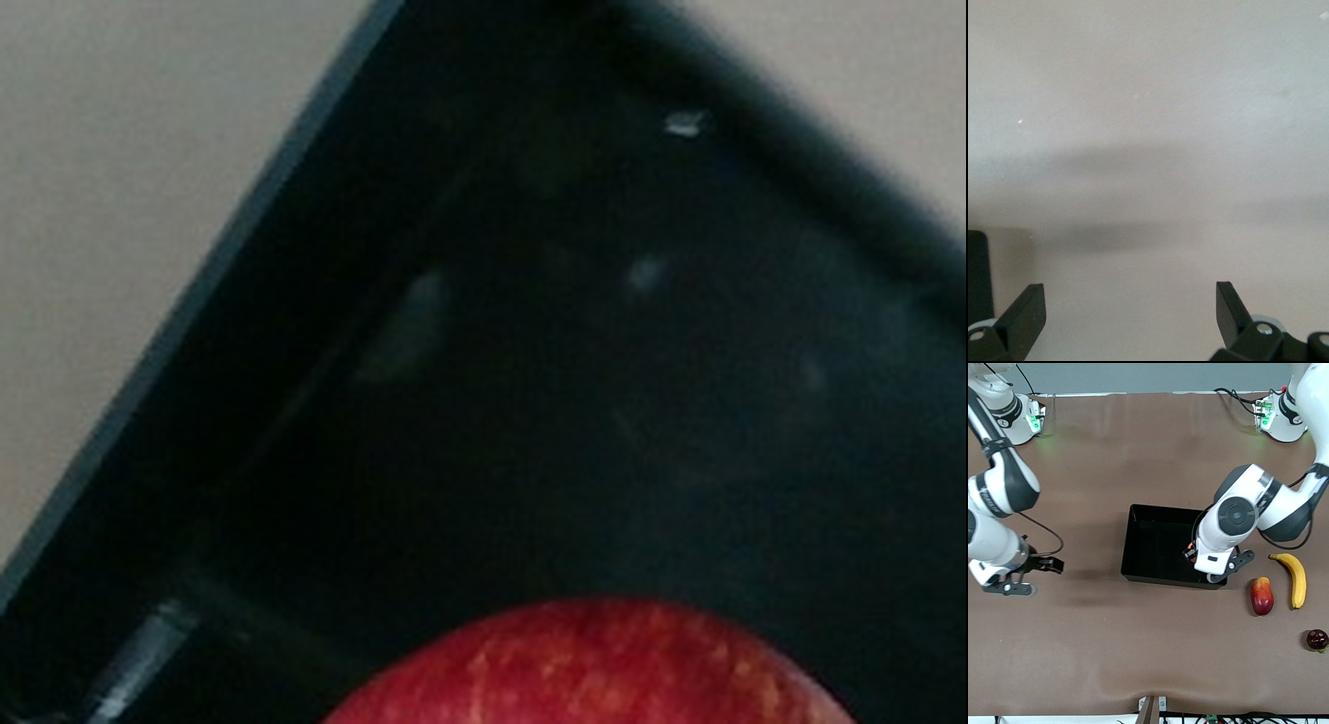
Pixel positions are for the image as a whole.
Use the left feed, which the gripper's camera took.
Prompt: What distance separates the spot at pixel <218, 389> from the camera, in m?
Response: approximately 0.255 m

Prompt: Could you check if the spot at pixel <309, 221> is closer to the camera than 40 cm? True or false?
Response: true

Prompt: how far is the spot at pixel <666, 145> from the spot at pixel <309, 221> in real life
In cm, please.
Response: approximately 9.1 cm

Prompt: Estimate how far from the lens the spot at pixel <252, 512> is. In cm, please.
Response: approximately 32.5 cm

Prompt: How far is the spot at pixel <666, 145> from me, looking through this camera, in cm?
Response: approximately 28.7 cm

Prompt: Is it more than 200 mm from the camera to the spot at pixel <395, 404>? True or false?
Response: true

